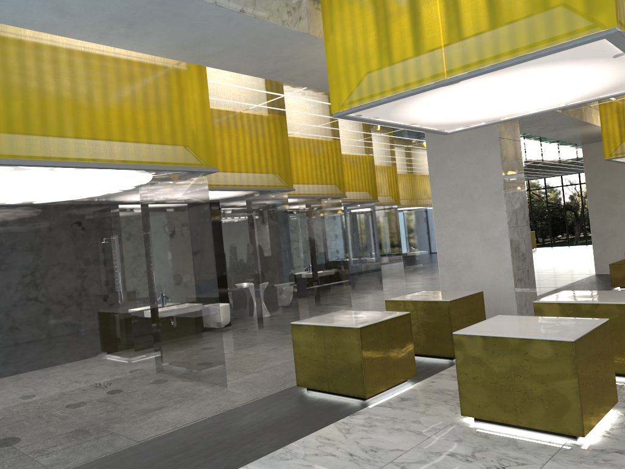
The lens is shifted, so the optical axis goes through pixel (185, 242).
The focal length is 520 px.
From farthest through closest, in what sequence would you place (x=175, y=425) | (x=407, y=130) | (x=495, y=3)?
(x=407, y=130) > (x=175, y=425) > (x=495, y=3)

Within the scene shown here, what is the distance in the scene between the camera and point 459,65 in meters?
5.80

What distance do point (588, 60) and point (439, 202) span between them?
7274 mm

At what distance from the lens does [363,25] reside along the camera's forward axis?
666 centimetres

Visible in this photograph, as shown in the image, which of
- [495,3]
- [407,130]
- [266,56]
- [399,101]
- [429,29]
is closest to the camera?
[495,3]

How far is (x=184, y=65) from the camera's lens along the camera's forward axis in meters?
9.07

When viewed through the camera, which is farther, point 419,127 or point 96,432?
point 419,127

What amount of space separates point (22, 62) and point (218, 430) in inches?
226

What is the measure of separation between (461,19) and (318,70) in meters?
3.29

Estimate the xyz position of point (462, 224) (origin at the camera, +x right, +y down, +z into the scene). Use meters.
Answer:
(6.51, -0.42, 12.24)

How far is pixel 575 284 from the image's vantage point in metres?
19.0

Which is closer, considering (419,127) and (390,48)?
(390,48)

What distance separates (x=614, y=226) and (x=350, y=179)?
10.6 m

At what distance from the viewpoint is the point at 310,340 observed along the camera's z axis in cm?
836

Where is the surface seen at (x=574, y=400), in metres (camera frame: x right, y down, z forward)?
(4.22, 1.73, 5.68)

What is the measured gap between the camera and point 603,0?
15.8 feet

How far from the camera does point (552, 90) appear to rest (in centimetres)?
679

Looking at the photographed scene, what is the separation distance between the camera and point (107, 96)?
801 cm

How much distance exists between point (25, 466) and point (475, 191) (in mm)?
10998

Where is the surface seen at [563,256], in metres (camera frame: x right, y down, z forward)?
(23.43, 0.89, 32.37)

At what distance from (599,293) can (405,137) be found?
37.5 ft

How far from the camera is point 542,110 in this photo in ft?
26.2

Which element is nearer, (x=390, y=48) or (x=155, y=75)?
(x=390, y=48)
